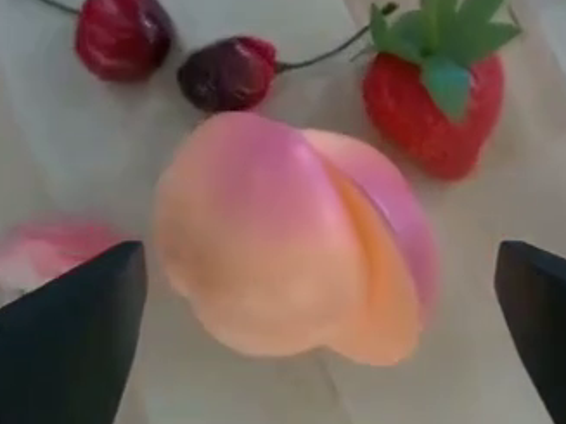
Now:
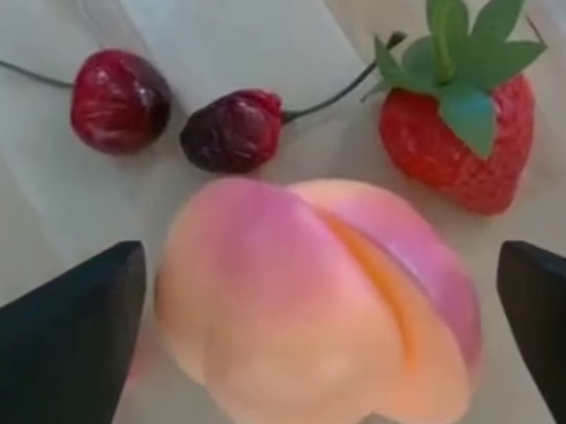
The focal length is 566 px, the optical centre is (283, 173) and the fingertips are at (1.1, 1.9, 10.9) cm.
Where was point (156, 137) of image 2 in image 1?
[154, 70]
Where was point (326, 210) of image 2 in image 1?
[324, 155]
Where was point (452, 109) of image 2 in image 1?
[432, 78]
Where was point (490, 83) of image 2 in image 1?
[468, 59]
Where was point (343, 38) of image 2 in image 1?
[340, 1]
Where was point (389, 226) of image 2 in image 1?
[374, 178]
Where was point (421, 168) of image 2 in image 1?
[396, 128]
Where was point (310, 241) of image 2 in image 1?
[306, 182]
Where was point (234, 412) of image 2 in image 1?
[211, 325]
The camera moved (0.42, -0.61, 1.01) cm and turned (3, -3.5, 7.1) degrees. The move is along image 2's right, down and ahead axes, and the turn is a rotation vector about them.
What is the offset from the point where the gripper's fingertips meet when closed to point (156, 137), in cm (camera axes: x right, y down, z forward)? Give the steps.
Same point in image 1: (154, 70)
Lens distortion: small
Corrected for the turn = (154, 70) rotated by (-3, 3.5, -7.1) degrees = (181, 116)
Disparity in x = 181 - 156 = 25 px
Pixels from centre = 181 - 283 = -102 px
Depth = (focal length * move right - pixels from centre * move ahead) / disparity = (566 * 0.42 - (-102) * 1.01) / 25 = (237.72 - (-103.02)) / 25 = 340.74 / 25 = 13.6 cm
Right of the camera = (x - centre x) * depth / focal length = (156 - 283) * 13.6 / 566 = -3.1 cm
Down from the camera = (y - centre y) * depth / focal length = (137 - 173) * 13.6 / 566 = -0.9 cm
From the fingertips = (right, down, depth) - fingertips = (-3.1, -0.9, 13.6) - (1.1, 1.9, 10.9) = (-4.2, -2.8, 2.7) cm
Between the fingers? no
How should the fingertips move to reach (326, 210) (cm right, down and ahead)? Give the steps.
Same point in image 1: (324, 155)
Lens distortion: small
Corrected for the turn = (324, 155) rotated by (-3, 3.5, -7.1) degrees = (358, 177)
Disparity in y = 177 - 210 = -33 px
Pixels from centre = 177 - 173 = 4 px
Depth = (focal length * move down - pixels from centre * move ahead) / disparity = (566 * (-0.61) - 4 * 1.01) / (-33) = (-345.26 - 4.04) / (-33) = -349.3 / (-33) = 10.6 cm
Right of the camera = (x - centre x) * depth / focal length = (326 - 283) * 10.6 / 566 = 0.8 cm
Down from the camera = (y - centre y) * depth / focal length = (210 - 173) * 10.6 / 566 = 0.7 cm
From the fingertips = (right, down, depth) - fingertips = (0.8, 0.7, 10.6) - (1.1, 1.9, 10.9) = (-0.3, -1.2, -0.3) cm
Between the fingers? maybe
